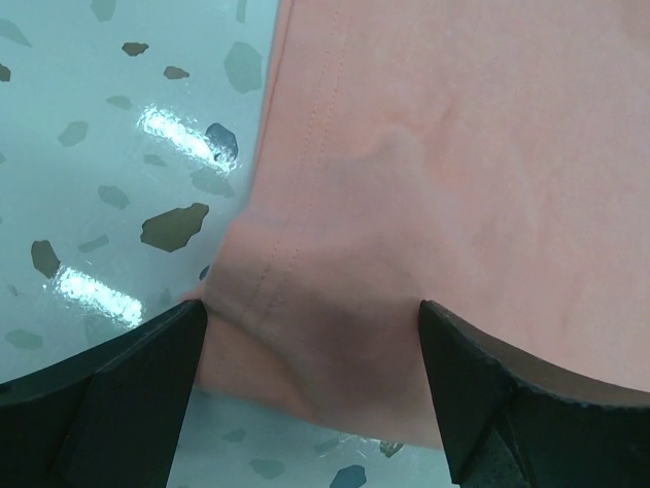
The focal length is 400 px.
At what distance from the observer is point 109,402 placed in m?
0.086

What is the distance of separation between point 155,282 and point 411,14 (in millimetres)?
152

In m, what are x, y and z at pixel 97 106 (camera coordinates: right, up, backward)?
(-0.083, 0.050, -0.147)

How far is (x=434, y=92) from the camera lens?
6.80 inches

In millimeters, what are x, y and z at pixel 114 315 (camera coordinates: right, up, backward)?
(-77, -26, -147)

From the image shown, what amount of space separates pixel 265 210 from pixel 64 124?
0.078 meters

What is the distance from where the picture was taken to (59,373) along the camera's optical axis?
8.3cm

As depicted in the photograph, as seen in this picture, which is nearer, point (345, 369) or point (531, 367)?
point (531, 367)

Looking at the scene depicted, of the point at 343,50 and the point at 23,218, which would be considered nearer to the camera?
the point at 23,218

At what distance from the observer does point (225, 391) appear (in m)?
0.152

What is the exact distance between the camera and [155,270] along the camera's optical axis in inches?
5.92

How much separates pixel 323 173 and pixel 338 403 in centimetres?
9.0

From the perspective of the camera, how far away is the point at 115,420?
88 millimetres

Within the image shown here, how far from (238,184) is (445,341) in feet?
0.311

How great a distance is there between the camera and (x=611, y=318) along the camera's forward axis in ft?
0.624

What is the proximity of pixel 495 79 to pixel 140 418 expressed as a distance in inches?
7.39

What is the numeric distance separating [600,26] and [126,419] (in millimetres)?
250

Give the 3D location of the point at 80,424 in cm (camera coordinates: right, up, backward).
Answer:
(-4.6, -3.4, -7.6)

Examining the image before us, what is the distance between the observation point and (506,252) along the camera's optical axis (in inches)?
7.02

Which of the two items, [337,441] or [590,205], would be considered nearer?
[337,441]

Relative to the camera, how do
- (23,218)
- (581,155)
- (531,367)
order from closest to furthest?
1. (531,367)
2. (23,218)
3. (581,155)

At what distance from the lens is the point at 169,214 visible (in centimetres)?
15.2

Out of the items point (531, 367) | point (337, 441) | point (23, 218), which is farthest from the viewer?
point (337, 441)
